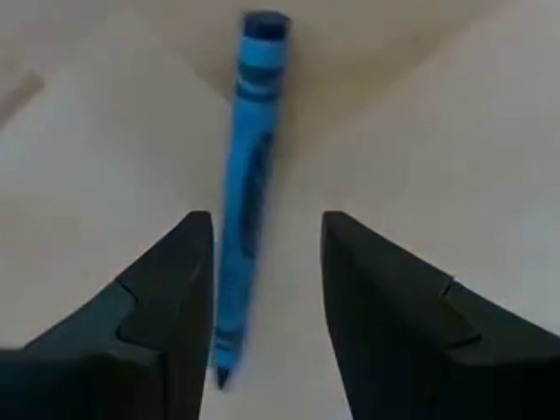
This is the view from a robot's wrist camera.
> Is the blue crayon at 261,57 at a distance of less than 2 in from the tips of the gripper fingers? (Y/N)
Y
